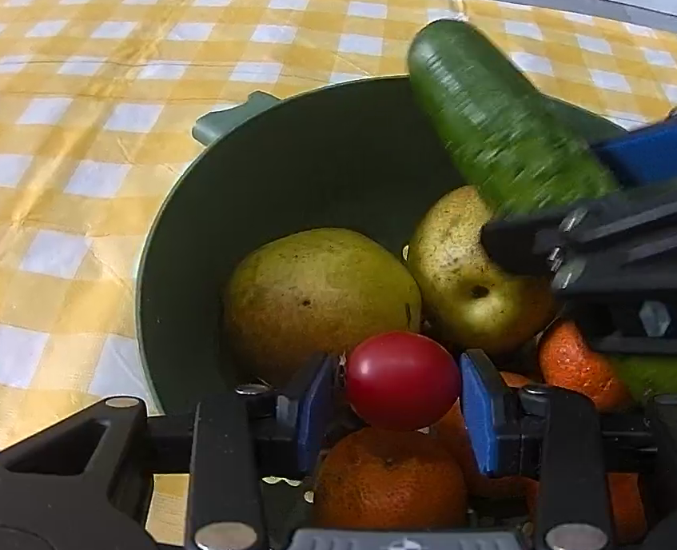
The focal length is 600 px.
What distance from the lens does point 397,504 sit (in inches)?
6.35

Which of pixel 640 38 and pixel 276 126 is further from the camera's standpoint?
pixel 640 38

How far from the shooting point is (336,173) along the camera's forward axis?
0.23 meters

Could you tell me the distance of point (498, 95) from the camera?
0.17m

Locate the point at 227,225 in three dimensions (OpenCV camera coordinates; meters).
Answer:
(-0.037, -0.016, 0.198)

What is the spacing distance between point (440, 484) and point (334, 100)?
0.14 metres

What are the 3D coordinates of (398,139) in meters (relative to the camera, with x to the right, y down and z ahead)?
(0.024, -0.054, 0.236)

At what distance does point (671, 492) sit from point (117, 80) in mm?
388

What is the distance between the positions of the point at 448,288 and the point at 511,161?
5.5cm

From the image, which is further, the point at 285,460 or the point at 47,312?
the point at 47,312

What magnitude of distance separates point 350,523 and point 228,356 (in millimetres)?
68

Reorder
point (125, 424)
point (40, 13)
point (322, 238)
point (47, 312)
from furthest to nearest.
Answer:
point (40, 13), point (47, 312), point (322, 238), point (125, 424)

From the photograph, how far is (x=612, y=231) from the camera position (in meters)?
0.12

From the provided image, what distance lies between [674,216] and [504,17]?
40.7cm

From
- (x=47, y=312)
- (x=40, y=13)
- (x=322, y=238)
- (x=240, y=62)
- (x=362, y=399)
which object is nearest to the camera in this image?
(x=362, y=399)

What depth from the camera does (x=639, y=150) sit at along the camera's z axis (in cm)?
16.5

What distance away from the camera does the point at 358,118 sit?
0.744ft

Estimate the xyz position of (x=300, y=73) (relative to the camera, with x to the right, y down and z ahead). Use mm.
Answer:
(-26, -131, 375)

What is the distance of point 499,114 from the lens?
0.17 m

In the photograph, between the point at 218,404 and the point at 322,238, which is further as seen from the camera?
the point at 322,238

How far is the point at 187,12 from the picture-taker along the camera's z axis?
0.43m

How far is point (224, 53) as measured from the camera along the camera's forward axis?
15.34 inches

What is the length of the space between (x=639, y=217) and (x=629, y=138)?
0.236 feet
